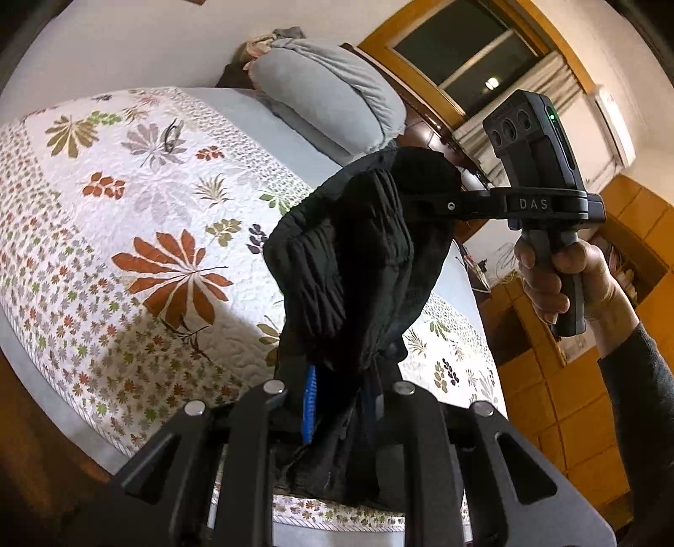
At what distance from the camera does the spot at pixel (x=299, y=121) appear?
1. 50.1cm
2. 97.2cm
2
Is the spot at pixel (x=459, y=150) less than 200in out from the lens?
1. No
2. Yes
2
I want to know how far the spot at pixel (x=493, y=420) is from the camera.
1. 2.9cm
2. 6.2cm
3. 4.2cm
2
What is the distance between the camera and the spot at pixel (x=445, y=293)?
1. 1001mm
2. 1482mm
1
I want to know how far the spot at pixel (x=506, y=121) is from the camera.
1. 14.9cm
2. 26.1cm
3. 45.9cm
1
